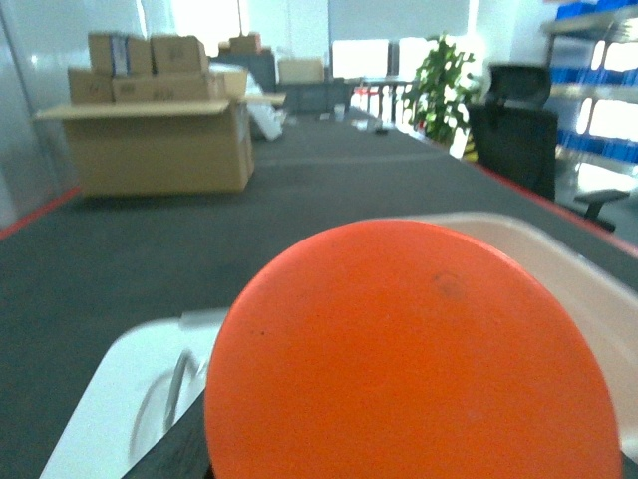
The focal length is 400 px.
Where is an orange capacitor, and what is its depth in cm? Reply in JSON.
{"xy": [414, 353], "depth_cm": 6.2}
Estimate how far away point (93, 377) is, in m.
0.463
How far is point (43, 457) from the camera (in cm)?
38.7
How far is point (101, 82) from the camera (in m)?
1.057
